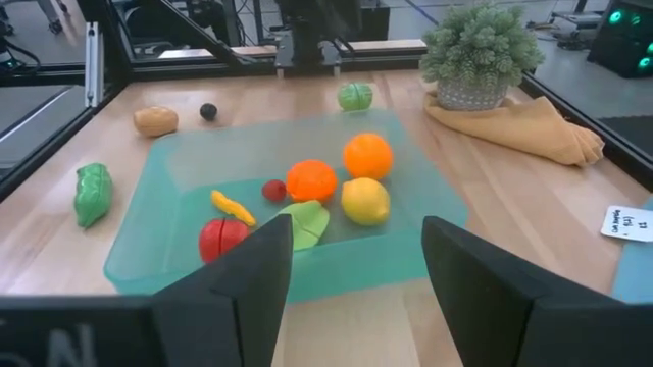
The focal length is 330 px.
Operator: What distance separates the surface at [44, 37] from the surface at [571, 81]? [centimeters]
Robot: I get 502.5 centimeters.
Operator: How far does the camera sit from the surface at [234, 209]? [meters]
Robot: 0.333 meters, roughly.
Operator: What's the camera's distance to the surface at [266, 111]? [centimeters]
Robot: I'd estimate 52.3 centimeters.
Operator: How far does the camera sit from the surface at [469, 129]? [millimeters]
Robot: About 442 millimeters.
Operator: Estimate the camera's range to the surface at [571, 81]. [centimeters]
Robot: It's about 262.2 centimeters away.
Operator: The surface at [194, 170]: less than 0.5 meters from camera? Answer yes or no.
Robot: yes
